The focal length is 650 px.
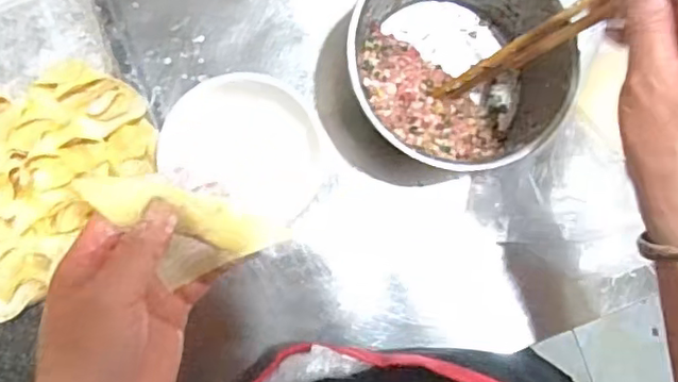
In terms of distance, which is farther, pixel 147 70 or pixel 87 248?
pixel 147 70

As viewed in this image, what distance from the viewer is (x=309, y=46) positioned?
1.720ft

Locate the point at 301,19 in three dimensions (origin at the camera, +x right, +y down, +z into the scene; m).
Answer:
(-0.030, -0.139, 0.525)

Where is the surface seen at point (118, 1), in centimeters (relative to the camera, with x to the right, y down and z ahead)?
(-16.8, -14.6, 51.4)

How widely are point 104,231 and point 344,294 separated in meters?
0.21

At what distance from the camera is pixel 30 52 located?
0.51m

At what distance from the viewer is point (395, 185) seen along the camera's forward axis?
0.52 metres

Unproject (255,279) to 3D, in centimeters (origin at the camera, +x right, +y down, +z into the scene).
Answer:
(-6.3, 6.8, 51.7)

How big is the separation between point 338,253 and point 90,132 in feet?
0.67

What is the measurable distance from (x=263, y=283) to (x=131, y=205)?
0.17 metres

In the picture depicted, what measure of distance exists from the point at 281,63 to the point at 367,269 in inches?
7.03

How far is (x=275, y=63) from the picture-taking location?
522 millimetres

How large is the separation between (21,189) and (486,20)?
14.52 inches

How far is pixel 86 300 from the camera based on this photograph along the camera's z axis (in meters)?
0.34

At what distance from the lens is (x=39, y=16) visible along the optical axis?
512 mm

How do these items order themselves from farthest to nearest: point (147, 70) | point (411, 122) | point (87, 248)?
1. point (147, 70)
2. point (411, 122)
3. point (87, 248)

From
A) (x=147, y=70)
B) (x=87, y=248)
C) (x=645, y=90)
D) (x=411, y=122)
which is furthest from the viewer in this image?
(x=147, y=70)

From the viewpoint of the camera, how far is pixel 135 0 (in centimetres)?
51.6

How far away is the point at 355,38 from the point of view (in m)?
0.42

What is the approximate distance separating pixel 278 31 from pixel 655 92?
31.4 cm

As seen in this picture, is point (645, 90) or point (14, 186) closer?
point (645, 90)

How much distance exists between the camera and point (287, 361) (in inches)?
17.56

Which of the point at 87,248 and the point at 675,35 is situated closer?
the point at 675,35
